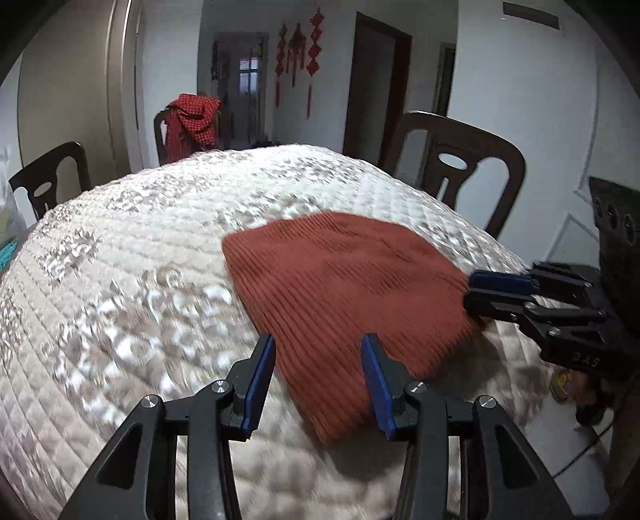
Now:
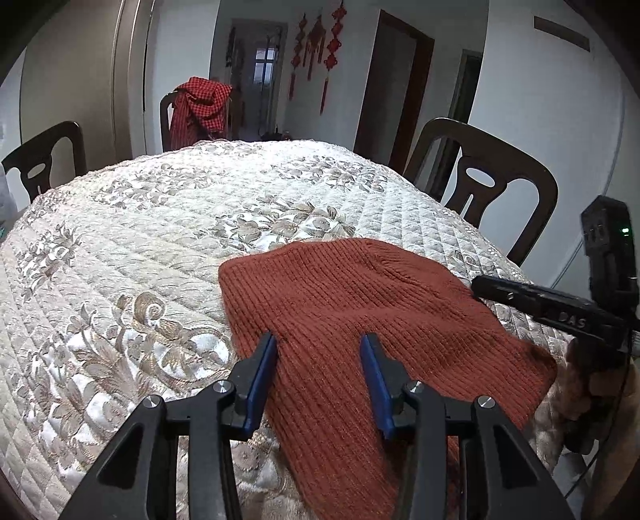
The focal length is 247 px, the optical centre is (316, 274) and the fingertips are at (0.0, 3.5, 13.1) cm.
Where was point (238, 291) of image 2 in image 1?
[239, 254]
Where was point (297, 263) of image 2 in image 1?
[281, 232]
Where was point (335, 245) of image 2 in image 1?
[313, 218]
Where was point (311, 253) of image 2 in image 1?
[291, 226]
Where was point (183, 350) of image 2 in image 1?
[197, 299]
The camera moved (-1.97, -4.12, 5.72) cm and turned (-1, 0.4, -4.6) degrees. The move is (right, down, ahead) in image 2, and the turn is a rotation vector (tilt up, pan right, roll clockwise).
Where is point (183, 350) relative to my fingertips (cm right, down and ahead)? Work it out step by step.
Match in image 1: (197, 299)
Lens distortion: too large to triangulate
Estimated depth ≈ 14.3 cm
Right of the camera ≈ -8.9 cm
Down from the camera ≈ 5.1 cm
From the fingertips = (right, down, depth) - fingertips = (-8.9, 5.1, 14.3) - (0.0, 3.5, 13.1) = (-8.9, 1.6, 1.2) cm
Would the fingertips close on that exact spot? no
